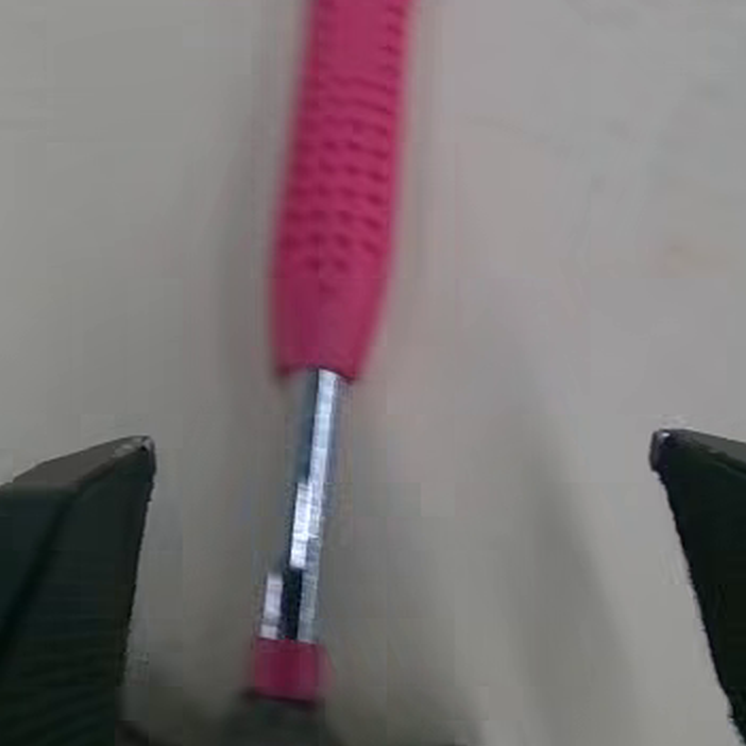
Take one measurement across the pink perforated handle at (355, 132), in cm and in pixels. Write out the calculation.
Real span ≈ 1.9 cm
Edges: (295, 126), (400, 138)
Apparent span = √((400 − 295)² + (138 − 126)²) = 106 px
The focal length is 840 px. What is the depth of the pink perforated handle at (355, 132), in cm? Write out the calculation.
Distance = focal length × real span ÷ apparent span = 840 × 1.9 ÷ 106 = 15.1 cm
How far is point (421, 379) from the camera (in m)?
0.144
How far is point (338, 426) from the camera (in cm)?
14.1
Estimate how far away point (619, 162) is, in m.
0.159
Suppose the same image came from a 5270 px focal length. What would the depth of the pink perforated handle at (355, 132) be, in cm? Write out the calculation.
Distance = focal length × real span ÷ apparent span = 5270 × 1.9 ÷ 106 = 94.5 cm
